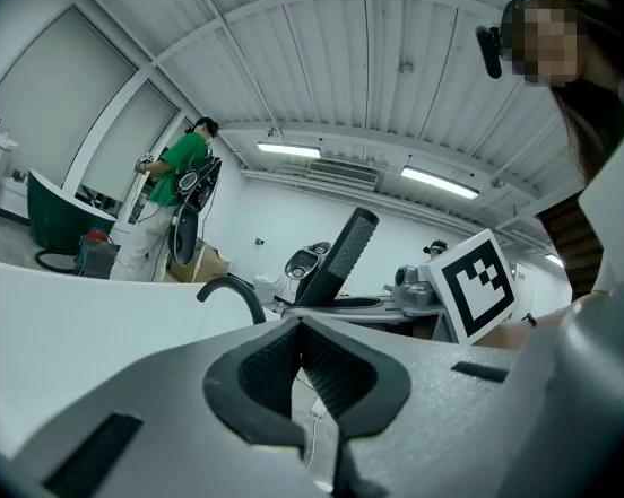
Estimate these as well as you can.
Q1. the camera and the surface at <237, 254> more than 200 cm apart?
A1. yep

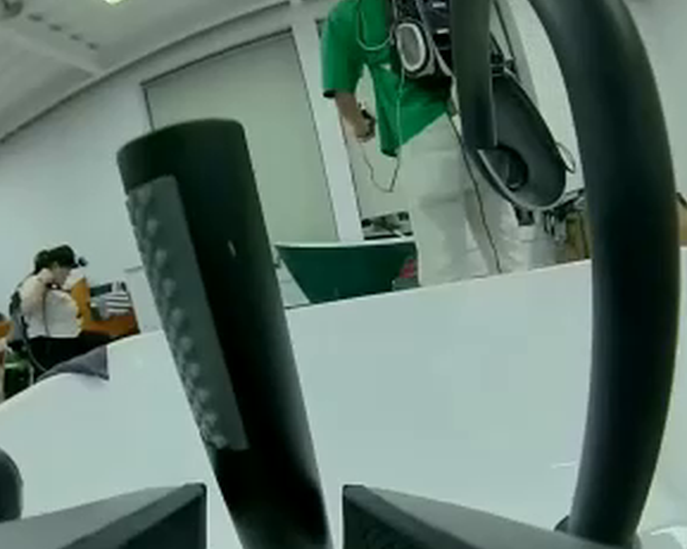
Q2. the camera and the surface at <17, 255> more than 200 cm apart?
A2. yep

